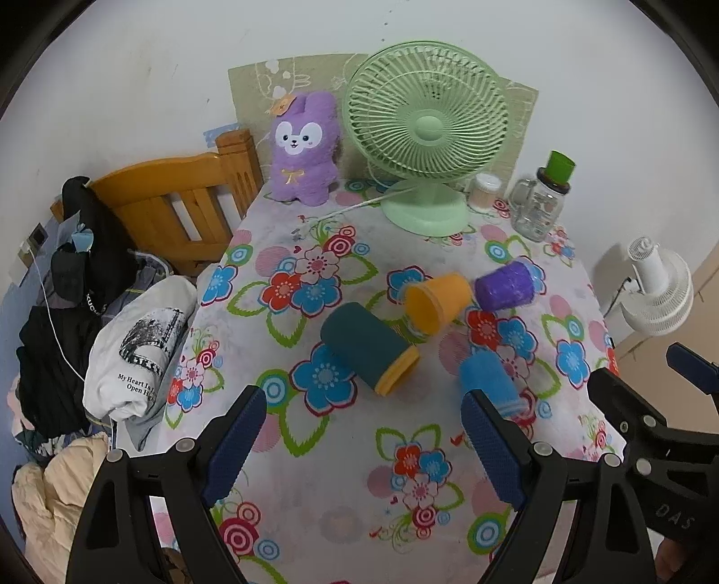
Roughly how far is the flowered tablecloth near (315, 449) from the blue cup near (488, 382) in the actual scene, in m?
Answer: 0.205 m
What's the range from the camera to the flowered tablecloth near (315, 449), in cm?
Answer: 28.2 cm
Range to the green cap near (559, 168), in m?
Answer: 0.340 m
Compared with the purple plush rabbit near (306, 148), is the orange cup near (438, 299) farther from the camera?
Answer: no
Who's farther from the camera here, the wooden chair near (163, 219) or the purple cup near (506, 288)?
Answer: the wooden chair
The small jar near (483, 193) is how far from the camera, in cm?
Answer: 47.1 cm
